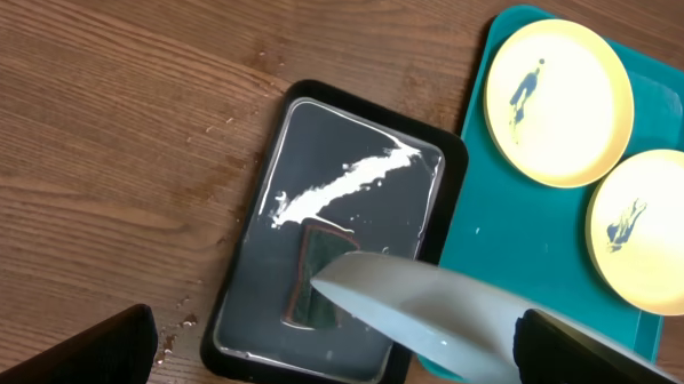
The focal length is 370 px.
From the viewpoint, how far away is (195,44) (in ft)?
1.15

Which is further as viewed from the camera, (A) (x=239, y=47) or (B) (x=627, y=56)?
(B) (x=627, y=56)

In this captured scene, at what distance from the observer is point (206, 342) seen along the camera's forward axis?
337 millimetres

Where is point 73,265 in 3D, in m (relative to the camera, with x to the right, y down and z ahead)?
(-0.237, 0.065, 0.320)

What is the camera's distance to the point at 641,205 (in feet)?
1.43

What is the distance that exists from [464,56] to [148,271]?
1.276ft

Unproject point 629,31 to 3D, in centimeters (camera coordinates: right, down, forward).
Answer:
(35.2, -19.7, 45.7)

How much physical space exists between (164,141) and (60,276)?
0.485 ft

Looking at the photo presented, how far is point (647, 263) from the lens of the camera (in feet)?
1.43

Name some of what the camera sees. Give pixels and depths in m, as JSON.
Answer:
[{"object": "dark rectangular block", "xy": [313, 256], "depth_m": 0.359}]

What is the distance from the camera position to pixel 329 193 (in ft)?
1.20

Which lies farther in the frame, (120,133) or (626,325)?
(626,325)

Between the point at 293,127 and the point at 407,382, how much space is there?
0.28 m

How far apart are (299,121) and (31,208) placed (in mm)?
247

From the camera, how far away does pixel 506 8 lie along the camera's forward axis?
42.2 cm

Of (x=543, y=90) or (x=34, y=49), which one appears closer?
(x=34, y=49)

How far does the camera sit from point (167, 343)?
33.4cm

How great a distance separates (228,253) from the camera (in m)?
0.35
